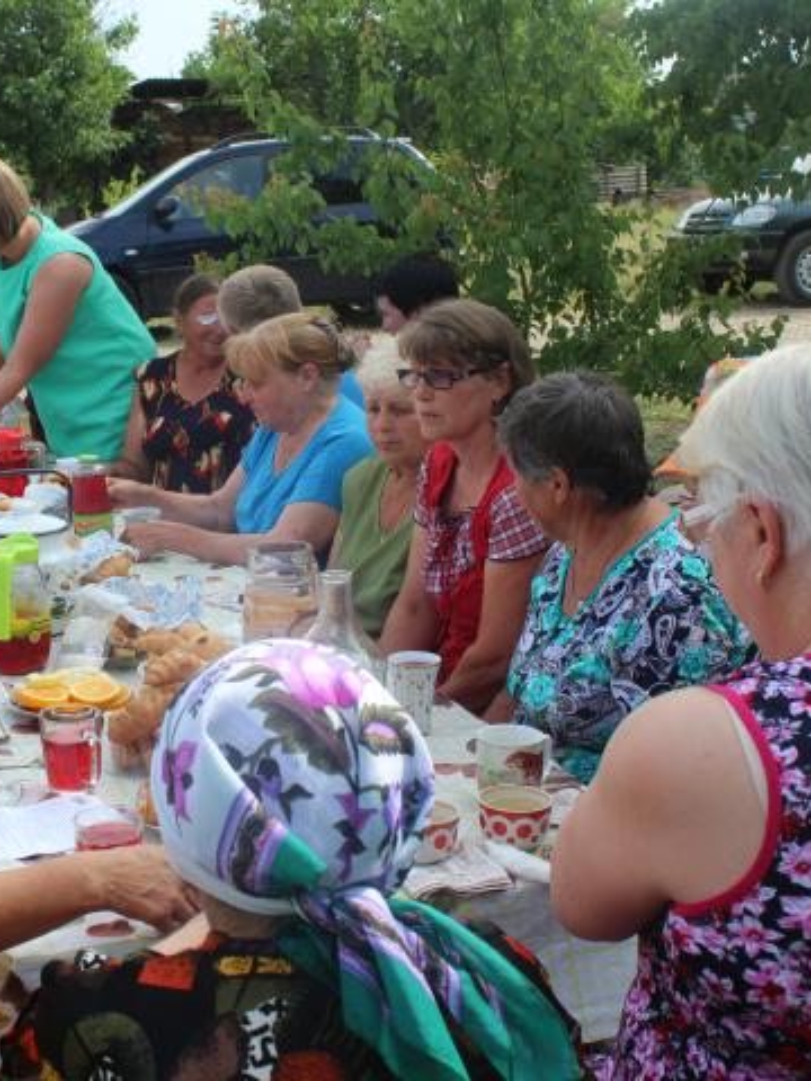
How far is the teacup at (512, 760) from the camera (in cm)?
226.0
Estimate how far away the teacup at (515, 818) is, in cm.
215.8
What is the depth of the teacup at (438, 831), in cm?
207.8
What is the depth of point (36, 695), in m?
2.715
